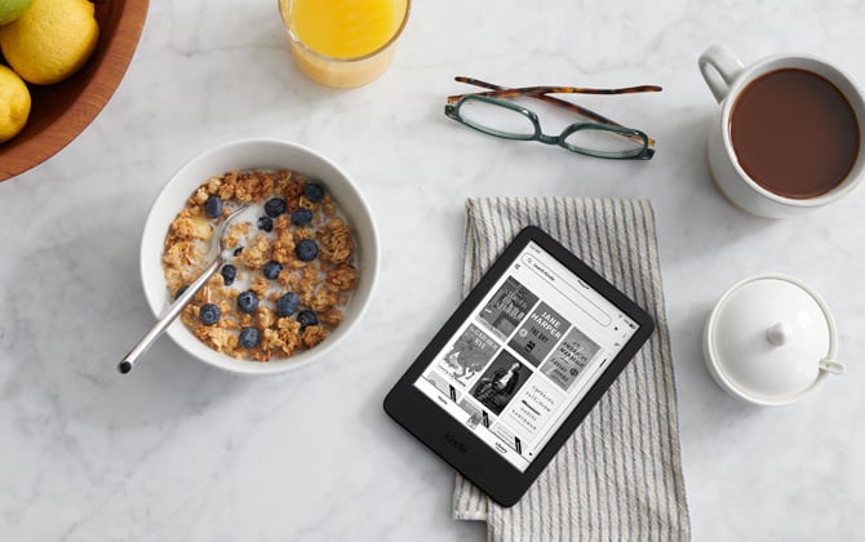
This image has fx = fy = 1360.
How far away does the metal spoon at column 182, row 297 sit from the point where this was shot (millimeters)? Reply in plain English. Looking through the camera, the metal spoon at column 182, row 297 is about 852 millimeters away.
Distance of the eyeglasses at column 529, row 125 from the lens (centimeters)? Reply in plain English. The estimated depth of the eyeglasses at column 529, row 125 from the camera is 93.6 centimeters.
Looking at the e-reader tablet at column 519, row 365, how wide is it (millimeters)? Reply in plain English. The span of the e-reader tablet at column 519, row 365 from edge to edge is 110 millimeters.
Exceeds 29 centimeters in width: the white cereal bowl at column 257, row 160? No
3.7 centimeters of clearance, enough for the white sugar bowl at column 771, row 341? No
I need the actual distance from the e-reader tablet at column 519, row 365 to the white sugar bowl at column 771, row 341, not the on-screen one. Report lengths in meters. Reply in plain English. A string stretched from the e-reader tablet at column 519, row 365 to the white sugar bowl at column 771, row 341 would measure 0.164 meters.
